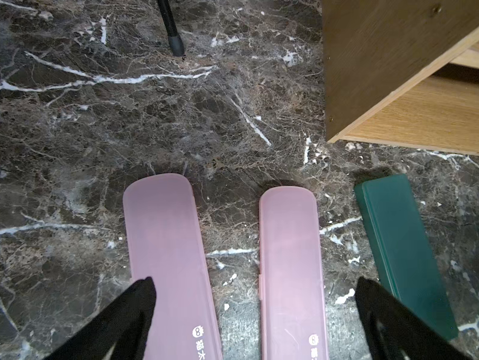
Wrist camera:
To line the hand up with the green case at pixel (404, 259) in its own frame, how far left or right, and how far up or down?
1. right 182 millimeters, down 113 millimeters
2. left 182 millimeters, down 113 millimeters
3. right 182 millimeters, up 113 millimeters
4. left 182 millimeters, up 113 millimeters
1
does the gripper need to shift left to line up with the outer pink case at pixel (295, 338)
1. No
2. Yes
1
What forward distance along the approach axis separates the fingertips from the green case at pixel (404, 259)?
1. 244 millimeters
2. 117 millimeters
2
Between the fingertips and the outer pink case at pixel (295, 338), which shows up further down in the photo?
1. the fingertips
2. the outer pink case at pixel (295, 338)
2
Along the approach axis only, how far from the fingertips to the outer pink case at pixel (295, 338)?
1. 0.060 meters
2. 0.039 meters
1
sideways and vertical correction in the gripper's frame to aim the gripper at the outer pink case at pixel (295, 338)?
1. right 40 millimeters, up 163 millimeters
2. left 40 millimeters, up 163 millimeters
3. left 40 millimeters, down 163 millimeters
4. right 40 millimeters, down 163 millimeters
4
